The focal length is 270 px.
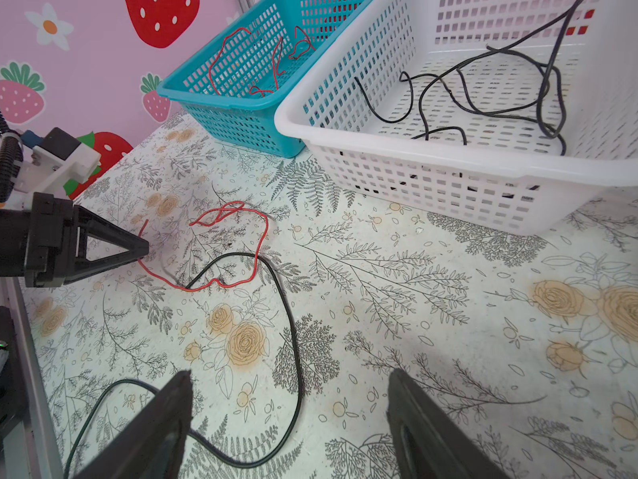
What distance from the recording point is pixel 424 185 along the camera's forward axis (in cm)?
22.9

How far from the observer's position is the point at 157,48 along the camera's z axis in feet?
1.807

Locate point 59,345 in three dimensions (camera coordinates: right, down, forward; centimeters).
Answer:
(-31.7, 12.2, 29.6)

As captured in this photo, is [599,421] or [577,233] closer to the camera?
[599,421]

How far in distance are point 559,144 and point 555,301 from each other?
15.1 centimetres

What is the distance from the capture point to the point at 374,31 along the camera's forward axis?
0.338 m

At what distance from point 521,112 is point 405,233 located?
185 millimetres

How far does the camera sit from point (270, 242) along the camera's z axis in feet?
1.010

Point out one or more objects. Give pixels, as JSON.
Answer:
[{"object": "black cable", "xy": [297, 352]}]

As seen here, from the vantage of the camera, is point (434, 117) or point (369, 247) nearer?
point (369, 247)

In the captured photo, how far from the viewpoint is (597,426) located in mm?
178

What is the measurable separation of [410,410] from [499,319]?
0.572 feet

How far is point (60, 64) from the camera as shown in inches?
17.23

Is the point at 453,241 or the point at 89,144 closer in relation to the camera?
the point at 453,241

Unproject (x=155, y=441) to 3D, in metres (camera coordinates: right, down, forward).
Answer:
(-0.043, 0.050, 0.067)

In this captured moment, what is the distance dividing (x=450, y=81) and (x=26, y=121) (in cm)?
71.2

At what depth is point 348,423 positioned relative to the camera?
0.201m

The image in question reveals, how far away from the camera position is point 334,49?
0.299 meters
